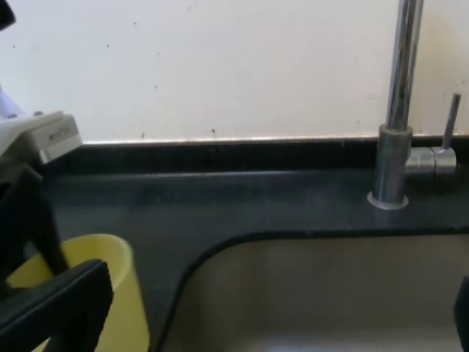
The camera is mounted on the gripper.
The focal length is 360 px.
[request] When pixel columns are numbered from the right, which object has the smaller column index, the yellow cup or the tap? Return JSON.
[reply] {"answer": "the tap"}
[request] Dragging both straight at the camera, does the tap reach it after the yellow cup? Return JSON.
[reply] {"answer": "yes"}
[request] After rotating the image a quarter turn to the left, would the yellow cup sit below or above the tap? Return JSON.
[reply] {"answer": "below"}
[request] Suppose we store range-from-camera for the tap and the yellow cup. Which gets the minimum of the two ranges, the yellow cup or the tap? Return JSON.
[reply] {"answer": "the yellow cup"}
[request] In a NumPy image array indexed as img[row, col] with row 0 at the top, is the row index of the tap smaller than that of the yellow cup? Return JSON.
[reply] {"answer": "yes"}
